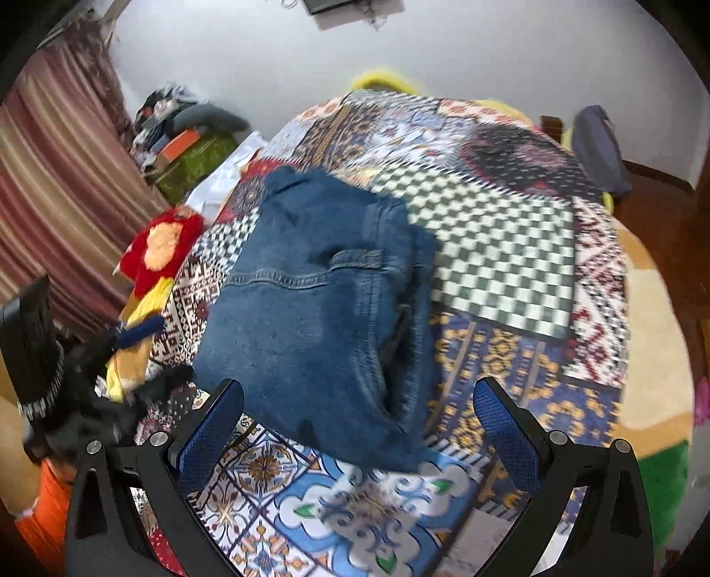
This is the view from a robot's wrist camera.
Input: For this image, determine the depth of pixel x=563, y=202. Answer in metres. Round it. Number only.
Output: 0.27
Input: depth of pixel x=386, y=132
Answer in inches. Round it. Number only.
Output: 20
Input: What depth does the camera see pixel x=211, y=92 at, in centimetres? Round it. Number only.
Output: 118
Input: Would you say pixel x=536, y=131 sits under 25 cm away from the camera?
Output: no
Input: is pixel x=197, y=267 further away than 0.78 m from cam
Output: no
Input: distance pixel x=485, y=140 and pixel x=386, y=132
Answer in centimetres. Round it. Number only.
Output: 21
